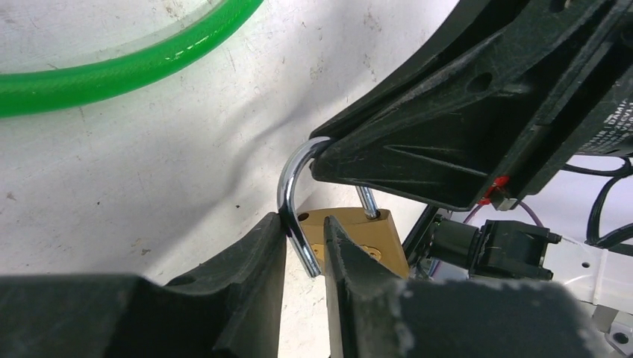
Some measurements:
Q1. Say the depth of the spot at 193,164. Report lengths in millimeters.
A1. 149 millimeters

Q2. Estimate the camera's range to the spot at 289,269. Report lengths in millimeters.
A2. 227 millimeters

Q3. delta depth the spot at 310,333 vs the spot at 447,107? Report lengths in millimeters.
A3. 144 millimeters

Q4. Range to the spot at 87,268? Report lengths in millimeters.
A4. 123 millimeters

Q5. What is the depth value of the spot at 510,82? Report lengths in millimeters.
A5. 114 millimeters

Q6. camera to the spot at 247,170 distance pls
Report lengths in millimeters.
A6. 177 millimeters

